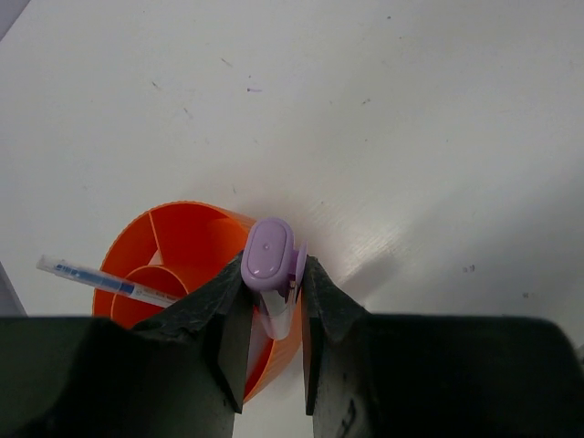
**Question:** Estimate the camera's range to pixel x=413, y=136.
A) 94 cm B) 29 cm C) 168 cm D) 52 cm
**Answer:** B

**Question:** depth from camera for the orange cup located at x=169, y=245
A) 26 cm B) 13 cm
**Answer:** A

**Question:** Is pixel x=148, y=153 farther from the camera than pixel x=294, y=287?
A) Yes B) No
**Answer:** A

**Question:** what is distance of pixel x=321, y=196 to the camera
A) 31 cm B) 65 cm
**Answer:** A

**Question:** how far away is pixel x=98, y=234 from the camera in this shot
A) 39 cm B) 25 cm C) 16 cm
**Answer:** A

